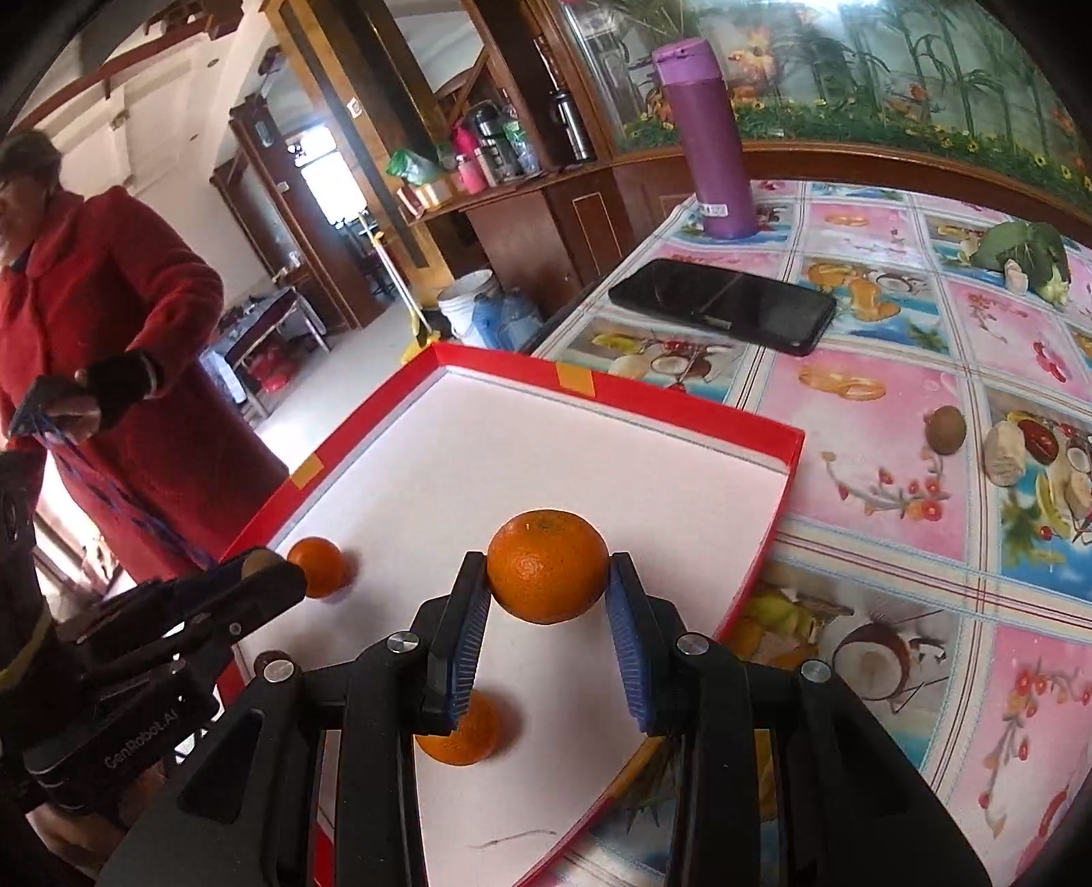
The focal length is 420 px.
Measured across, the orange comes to 34 millimeters.
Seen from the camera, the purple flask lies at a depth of 297 millimeters.
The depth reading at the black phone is 261 millimeters.
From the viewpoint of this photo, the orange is 109 millimeters away.
